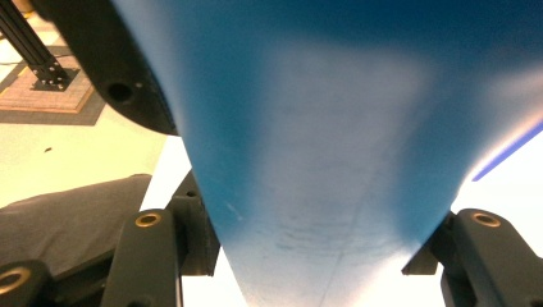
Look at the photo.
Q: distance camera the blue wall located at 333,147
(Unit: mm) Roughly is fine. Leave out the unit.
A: 41
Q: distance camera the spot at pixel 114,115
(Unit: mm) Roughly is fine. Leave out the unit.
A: 1248
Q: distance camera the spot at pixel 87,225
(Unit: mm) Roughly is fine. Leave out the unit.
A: 355
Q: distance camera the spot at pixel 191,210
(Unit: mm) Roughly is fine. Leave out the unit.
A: 80
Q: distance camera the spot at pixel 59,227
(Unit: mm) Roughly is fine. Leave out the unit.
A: 350
